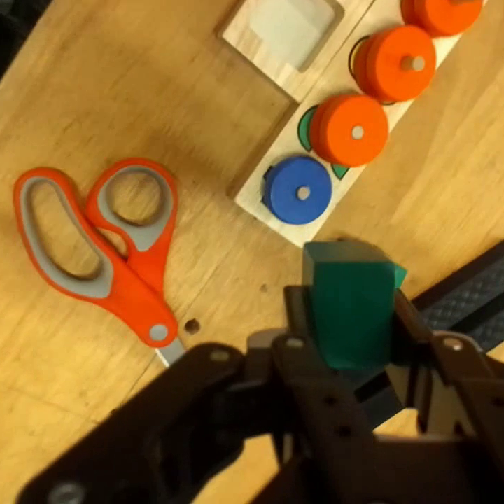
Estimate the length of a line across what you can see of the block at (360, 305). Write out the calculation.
Physical size: about 2.4 cm
Opposite edges: (311, 305), (392, 305)
Size in the image = 392 - 311 = 81 px
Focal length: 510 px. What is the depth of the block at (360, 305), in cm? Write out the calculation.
Depth = focal length * physical size / size in the image = 510 * 2.4 / 81 = 15.1 cm
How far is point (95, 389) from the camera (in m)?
0.298
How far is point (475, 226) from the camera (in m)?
0.344
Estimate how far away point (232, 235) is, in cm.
29.3
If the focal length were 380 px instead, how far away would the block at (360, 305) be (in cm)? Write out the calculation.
Depth = focal length * physical size / size in the image = 380 * 2.4 / 81 = 11.3 cm
